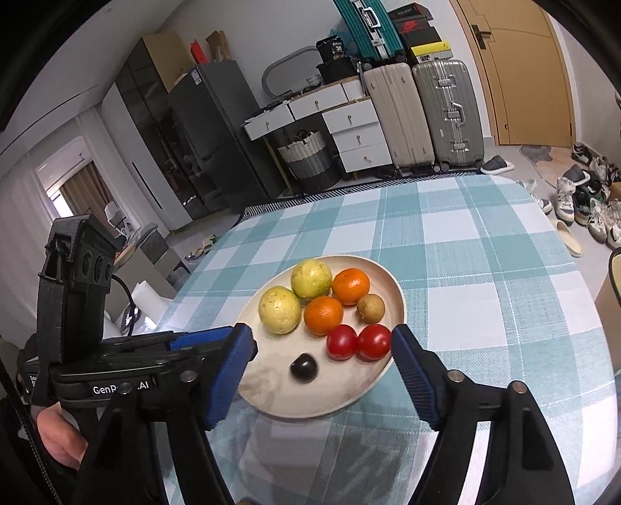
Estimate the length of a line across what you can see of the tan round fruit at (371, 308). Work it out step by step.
Actual size ~ 2.6 cm
Edge pixels: (357, 308), (385, 308)
Size in pixels = 385 - 357 = 28 px
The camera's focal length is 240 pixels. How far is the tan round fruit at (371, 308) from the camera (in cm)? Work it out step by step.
Distance = focal length * actual size / size in pixels = 240 * 2.6 / 28 = 22.3 cm
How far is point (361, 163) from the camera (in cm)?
150.4
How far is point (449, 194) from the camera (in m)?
0.34
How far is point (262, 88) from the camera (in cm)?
160.5
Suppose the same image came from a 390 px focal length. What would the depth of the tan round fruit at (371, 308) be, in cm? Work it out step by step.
Distance = focal length * actual size / size in pixels = 390 * 2.6 / 28 = 36.2 cm
